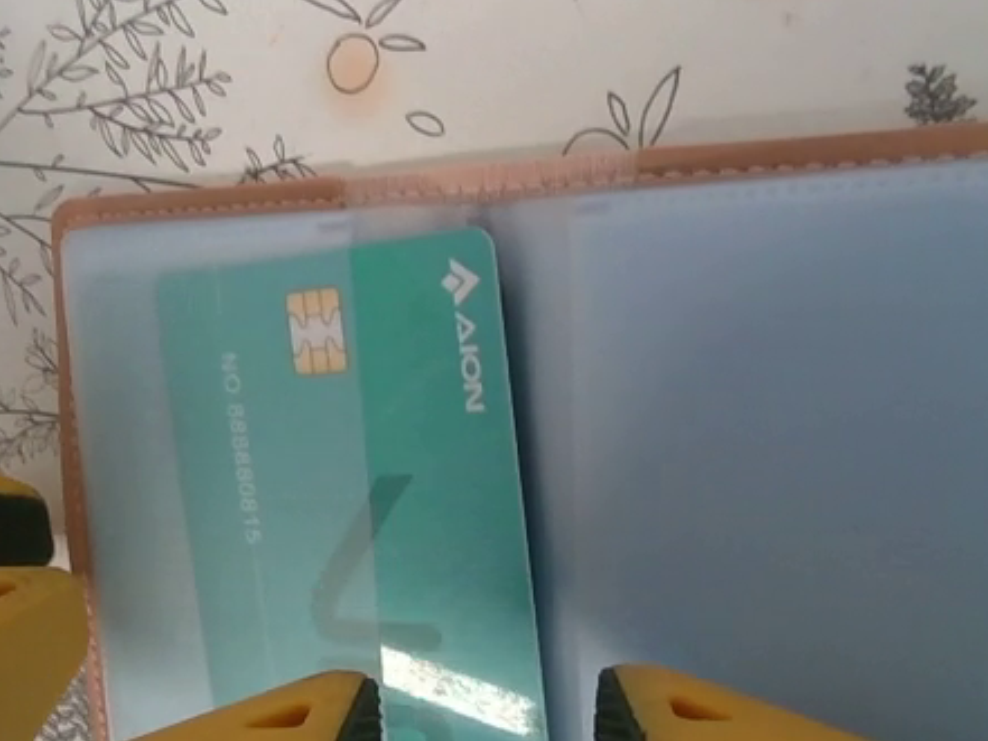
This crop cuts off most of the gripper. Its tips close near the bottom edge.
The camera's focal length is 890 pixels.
Query: What lateral and vertical jog brings the TCP onto the line toward the wallet at (x=659, y=162) in m?
Result: right by 0.020, then up by 0.050
Query: Distance the end effector must still advance to come level with the wallet at (x=659, y=162) in m?
Result: 0.038
